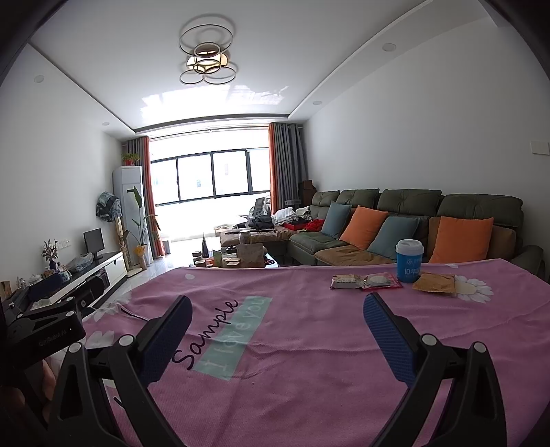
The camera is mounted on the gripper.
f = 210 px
Estimate, in the real 3D scene, the distance from the spot at (391, 192) to the spot at (212, 95). Roughly is fine.
=> 2.4 meters.
Camera-to-spot at (335, 172) range? Roughly is fine.
=> 2.8 meters.
Could you work out the distance between the spot at (354, 117) and the spot at (335, 172)? Roughly is fine.
=> 0.8 meters.
What depth would a depth sensor at the camera report for the spot at (261, 233)? Roughly is fine.
=> 2.4 meters.
Estimate how far from the lens the spot at (354, 117) is. Roughly is fine.
=> 2.1 meters.
Tell me the distance between the spot at (261, 233) and the spot at (303, 267). Roughly is fine.
=> 2.0 meters.
